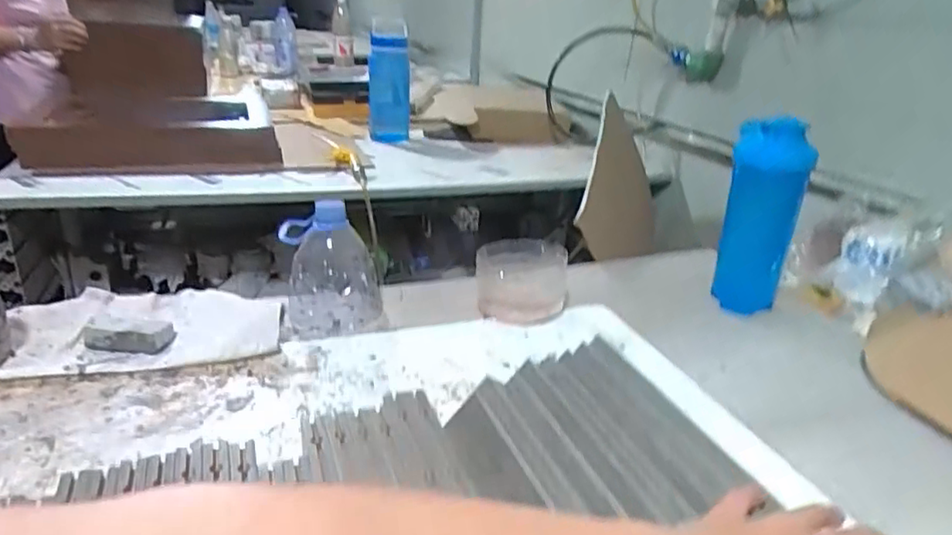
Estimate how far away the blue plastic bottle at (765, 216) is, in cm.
72.4
